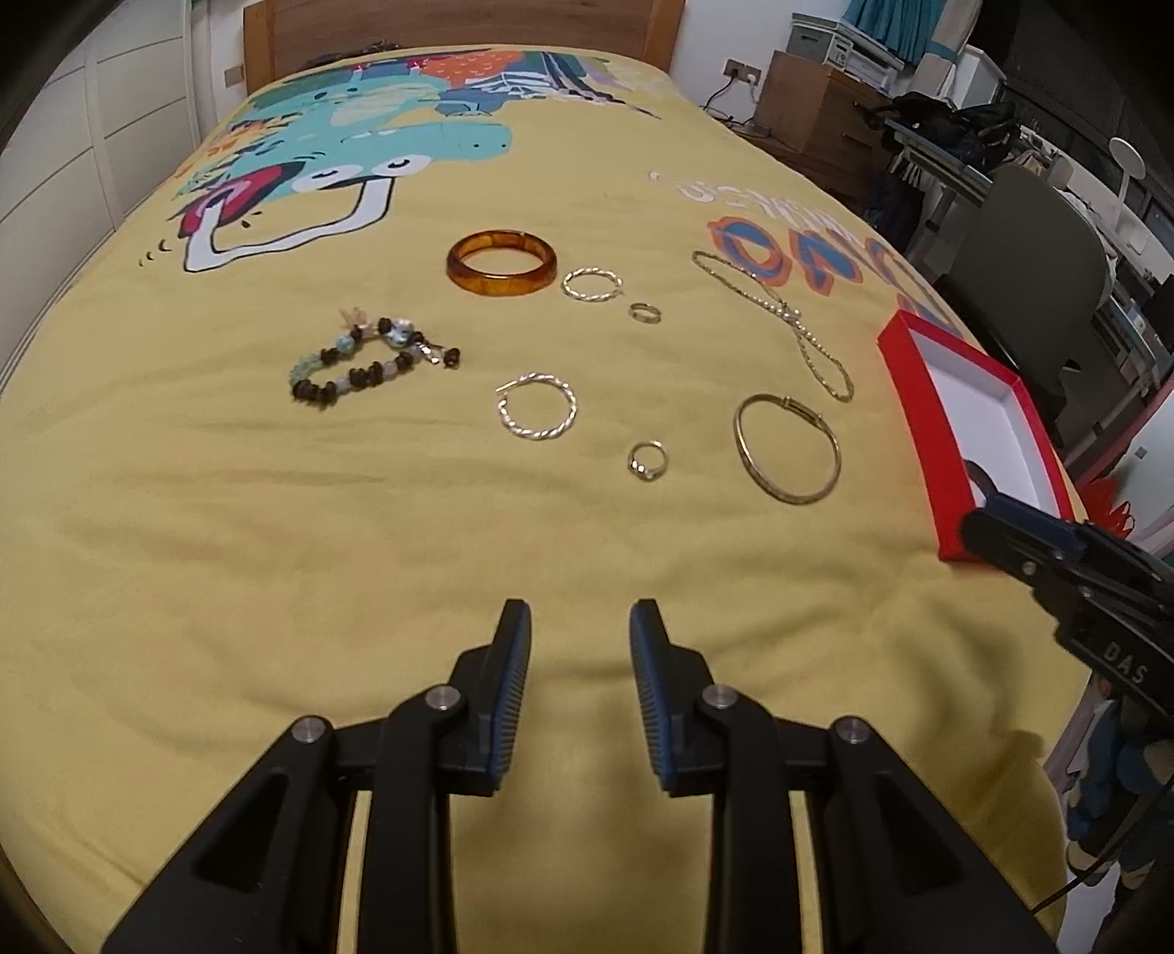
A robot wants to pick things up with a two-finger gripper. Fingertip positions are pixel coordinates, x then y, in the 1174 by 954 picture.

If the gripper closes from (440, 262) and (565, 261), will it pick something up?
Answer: Yes

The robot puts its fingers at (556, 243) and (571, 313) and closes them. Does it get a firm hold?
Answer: No

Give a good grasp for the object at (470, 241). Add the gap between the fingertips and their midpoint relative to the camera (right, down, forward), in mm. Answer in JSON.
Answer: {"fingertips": [[437, 263], [566, 261]], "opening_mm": 90, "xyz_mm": [-54, -162, 278]}

